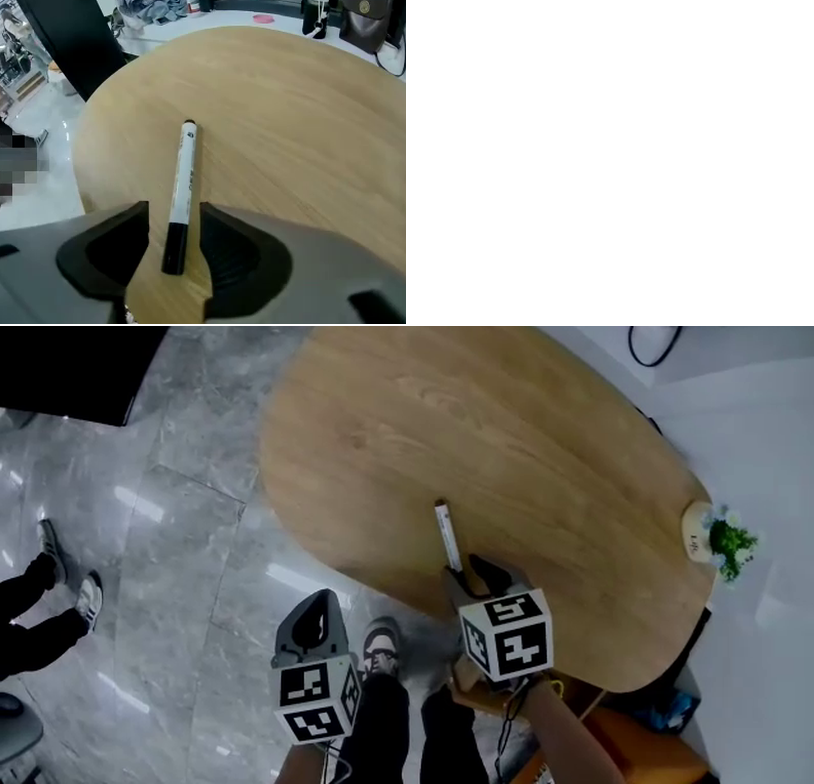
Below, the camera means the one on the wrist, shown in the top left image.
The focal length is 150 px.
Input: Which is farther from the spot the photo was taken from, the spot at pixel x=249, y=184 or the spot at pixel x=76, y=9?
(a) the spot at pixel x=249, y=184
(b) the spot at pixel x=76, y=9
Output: b
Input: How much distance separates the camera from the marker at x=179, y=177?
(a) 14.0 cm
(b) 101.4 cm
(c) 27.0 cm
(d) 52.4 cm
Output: a
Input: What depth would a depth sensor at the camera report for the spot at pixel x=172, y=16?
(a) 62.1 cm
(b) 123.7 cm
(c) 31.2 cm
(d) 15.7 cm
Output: a
